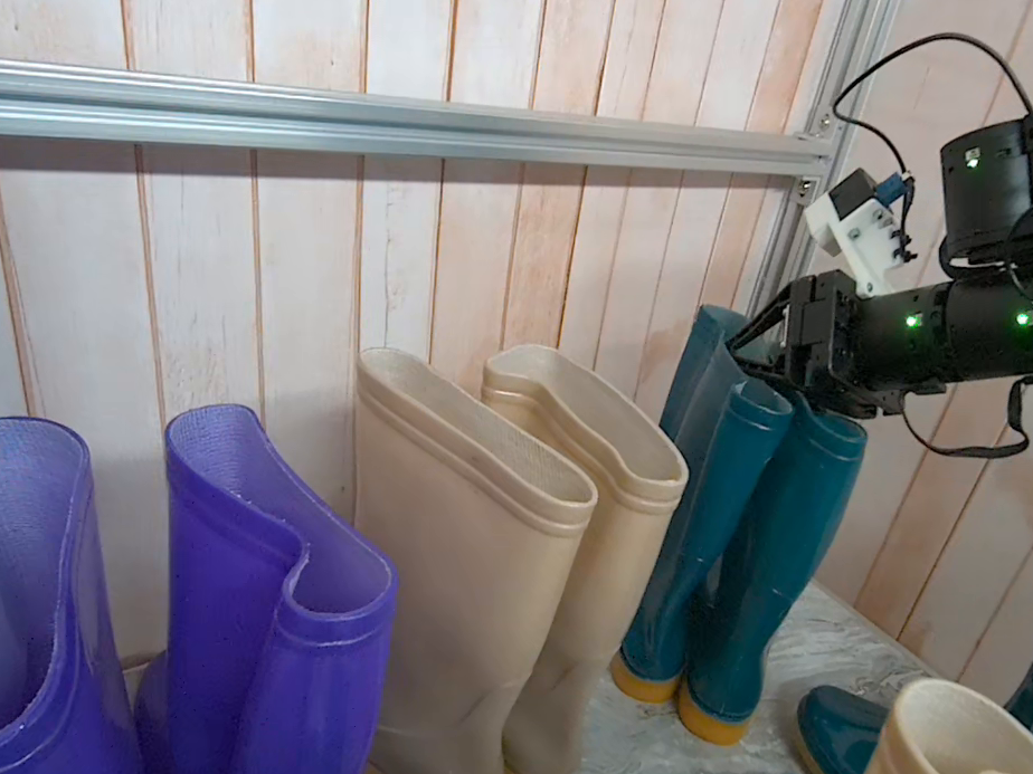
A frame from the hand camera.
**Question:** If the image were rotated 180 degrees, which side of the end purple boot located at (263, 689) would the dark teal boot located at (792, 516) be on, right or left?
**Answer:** left

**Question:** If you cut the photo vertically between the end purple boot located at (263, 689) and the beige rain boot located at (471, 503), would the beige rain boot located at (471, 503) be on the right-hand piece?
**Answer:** yes

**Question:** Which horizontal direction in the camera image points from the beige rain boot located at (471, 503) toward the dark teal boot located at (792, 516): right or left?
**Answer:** right

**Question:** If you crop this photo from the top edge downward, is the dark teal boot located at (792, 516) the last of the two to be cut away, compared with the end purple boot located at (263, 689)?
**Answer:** no

